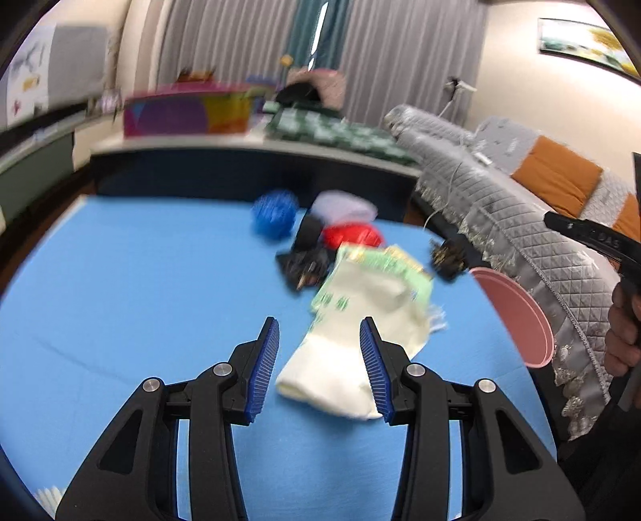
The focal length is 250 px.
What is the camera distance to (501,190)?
2.246ft

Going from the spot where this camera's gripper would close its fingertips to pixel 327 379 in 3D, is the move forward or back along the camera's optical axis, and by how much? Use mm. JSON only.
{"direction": "forward", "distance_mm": 27}

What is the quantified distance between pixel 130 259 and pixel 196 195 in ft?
0.519

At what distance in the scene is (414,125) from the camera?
1.463 metres

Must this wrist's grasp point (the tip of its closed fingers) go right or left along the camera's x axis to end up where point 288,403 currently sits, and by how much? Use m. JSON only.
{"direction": "left", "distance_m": 0.024}

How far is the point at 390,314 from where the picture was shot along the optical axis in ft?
0.652

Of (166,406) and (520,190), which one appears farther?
(520,190)

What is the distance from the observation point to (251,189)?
352mm

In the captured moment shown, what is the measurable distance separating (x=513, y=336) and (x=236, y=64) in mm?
2375

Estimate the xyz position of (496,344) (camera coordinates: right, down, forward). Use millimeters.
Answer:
(221, 104, 238)

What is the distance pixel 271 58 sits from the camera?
148.0 cm

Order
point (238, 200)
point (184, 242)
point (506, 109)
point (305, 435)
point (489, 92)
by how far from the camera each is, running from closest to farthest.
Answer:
1. point (305, 435)
2. point (184, 242)
3. point (238, 200)
4. point (506, 109)
5. point (489, 92)

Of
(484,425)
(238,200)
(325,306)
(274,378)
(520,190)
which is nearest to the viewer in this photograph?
(484,425)

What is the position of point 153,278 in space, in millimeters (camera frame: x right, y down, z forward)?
(-178, 18, 218)

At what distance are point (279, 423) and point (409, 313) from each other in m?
0.134

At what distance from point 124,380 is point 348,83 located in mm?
2281

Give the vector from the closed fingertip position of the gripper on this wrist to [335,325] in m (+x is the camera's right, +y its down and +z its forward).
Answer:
(0.013, 0.019, 0.073)

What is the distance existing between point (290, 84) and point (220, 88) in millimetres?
481

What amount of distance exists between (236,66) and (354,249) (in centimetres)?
213.6

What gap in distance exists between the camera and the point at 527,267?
0.565 meters

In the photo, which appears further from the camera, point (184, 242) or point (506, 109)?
point (506, 109)

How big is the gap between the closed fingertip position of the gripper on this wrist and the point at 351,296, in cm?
8.1

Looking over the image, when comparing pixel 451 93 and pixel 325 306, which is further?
pixel 451 93

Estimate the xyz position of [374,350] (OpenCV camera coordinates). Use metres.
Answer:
(0.021, 0.036, 0.093)

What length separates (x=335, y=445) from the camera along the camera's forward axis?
13.9cm

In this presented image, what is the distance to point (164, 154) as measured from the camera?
29.5cm

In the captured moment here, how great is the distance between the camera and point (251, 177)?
1.117ft
